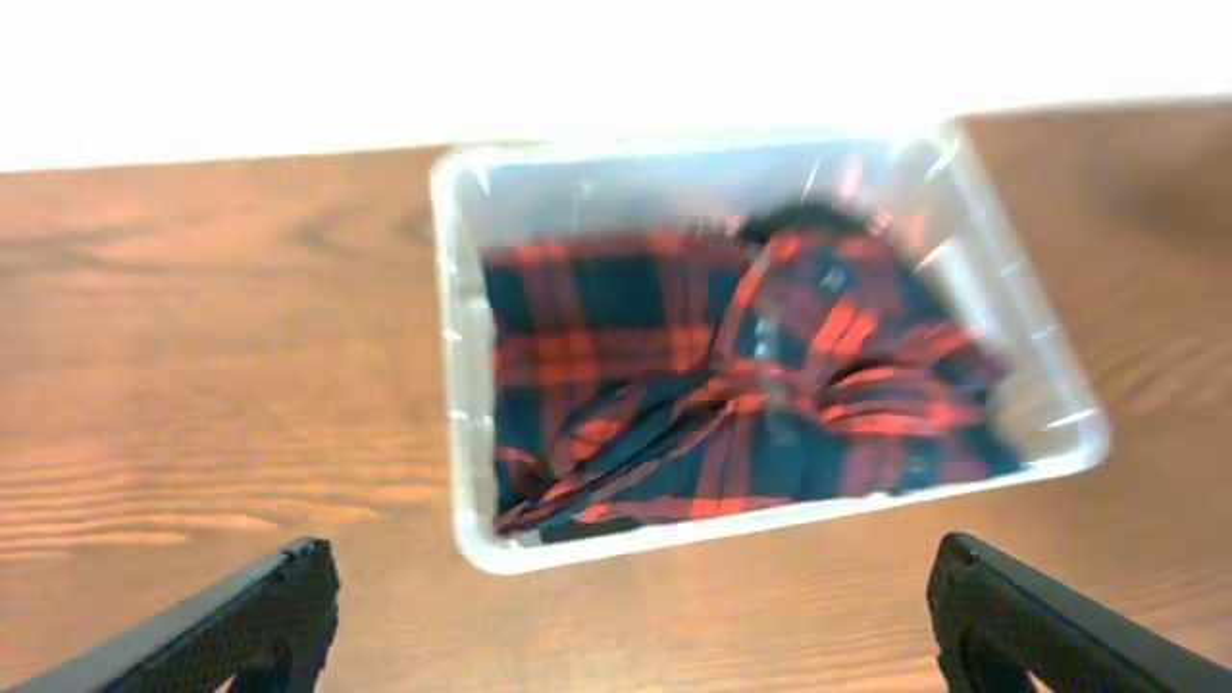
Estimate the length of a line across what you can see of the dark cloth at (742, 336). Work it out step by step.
Physical size ≈ 16.2 cm
Edges: (734, 237), (758, 506)
Size in the image = √((758 − 734)² + (506 − 237)²) = 270 px
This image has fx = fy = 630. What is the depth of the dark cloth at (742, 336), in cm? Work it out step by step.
Distance = focal length × physical size ÷ size in the image = 630 × 16.2 ÷ 270 = 37.8 cm
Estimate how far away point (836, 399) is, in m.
0.360
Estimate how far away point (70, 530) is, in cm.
43.9
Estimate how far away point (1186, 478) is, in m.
0.512
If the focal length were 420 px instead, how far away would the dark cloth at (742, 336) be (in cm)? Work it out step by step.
Distance = focal length × physical size ÷ size in the image = 420 × 16.2 ÷ 270 = 25.2 cm
